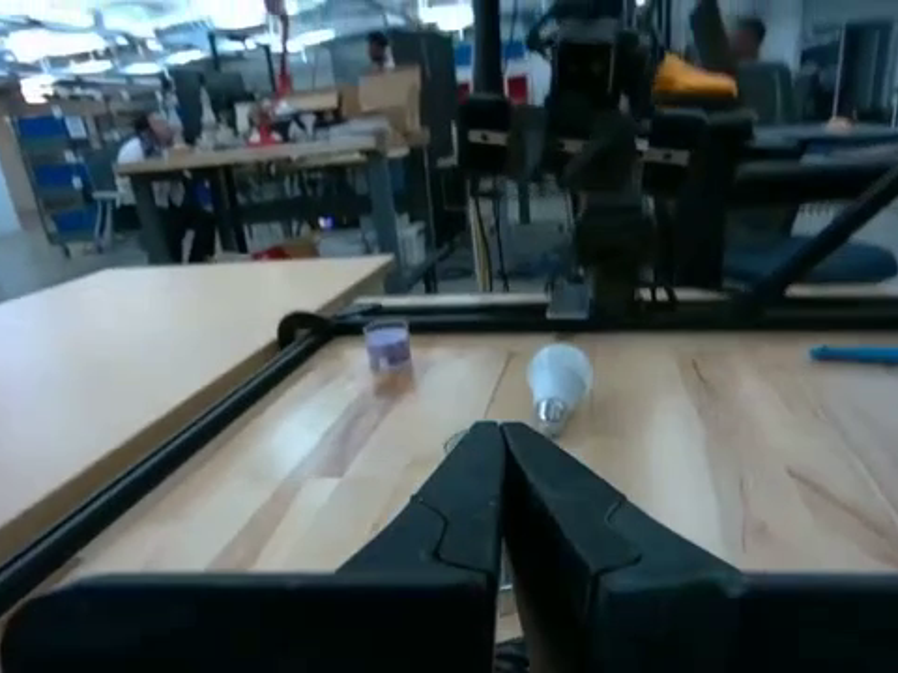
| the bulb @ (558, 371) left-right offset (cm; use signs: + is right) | 8.5 |
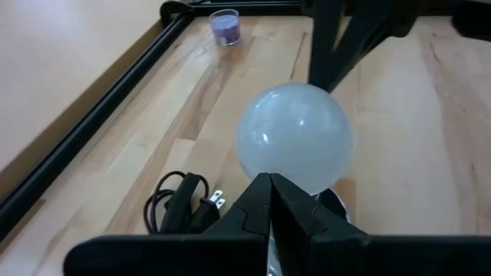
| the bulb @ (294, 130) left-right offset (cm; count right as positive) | 1.2 |
